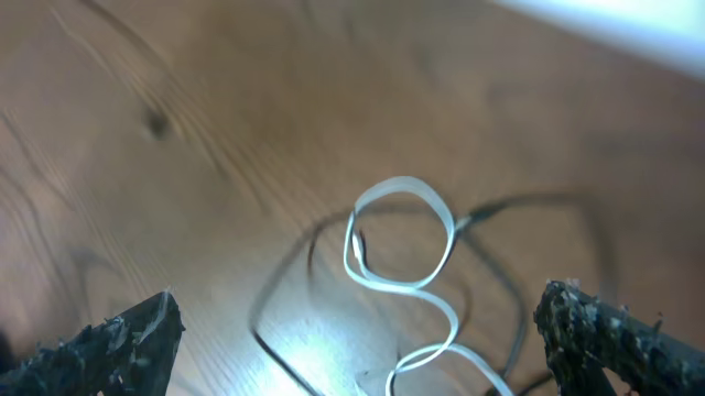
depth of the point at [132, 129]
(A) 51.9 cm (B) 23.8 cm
(A) 51.9 cm
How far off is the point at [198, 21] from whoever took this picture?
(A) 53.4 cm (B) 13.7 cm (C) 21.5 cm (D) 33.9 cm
(A) 53.4 cm
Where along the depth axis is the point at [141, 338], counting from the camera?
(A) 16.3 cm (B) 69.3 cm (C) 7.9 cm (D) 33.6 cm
(C) 7.9 cm
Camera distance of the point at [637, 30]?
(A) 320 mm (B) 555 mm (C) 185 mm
(A) 320 mm
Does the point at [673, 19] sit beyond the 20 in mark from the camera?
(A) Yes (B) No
(B) No
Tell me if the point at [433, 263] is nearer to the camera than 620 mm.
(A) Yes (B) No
(A) Yes
